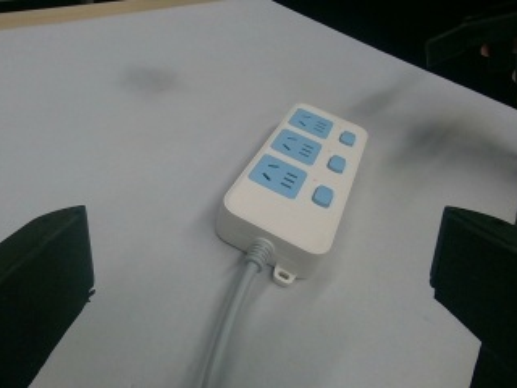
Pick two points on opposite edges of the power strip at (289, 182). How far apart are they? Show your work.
Real span ≈ 7.2 cm
Endpoints: (256, 157), (339, 220)
Apparent span = √((339 − 256)² + (220 − 157)²) = 104 px
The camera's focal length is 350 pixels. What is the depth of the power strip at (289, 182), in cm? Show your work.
Depth = focal length × real span ÷ apparent span = 350 × 7.2 ÷ 104 = 24.2 cm
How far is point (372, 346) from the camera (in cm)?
19.9
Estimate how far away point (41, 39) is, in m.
0.372
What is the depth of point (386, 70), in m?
0.496
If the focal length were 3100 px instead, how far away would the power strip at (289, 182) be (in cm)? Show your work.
Depth = focal length × real span ÷ apparent span = 3100 × 7.2 ÷ 104 = 214.6 cm
